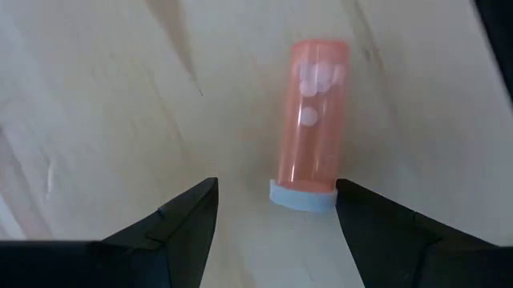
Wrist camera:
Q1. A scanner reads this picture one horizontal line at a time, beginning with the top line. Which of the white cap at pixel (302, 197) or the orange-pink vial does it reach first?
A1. the orange-pink vial

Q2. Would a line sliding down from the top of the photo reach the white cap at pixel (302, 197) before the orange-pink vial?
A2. no

